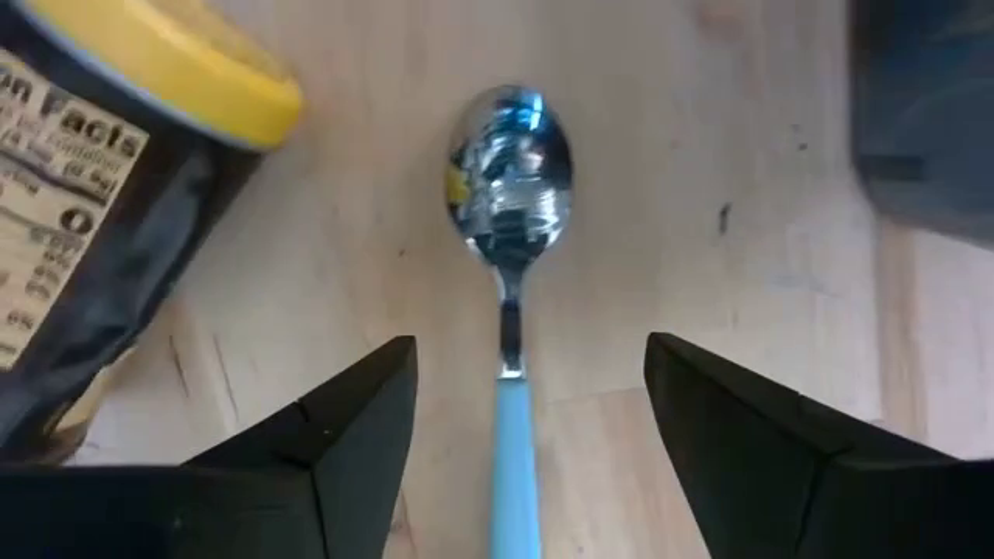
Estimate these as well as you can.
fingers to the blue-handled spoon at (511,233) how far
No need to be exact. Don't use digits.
three centimetres
